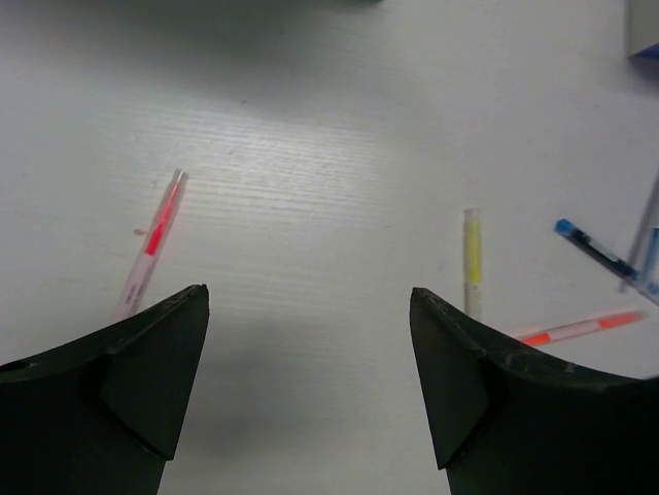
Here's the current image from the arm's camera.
[request] If a robot that mixes up left and right were told to grab the one on the left in this view, which of the yellow pen at (472, 221) or the pink pen at (147, 258) would it grab?
[reply] The yellow pen
[request] Suppose the picture is spun 180°: on which side of the pink pen at (147, 258) does the yellow pen at (472, 221) land, left or right?
[reply] Left
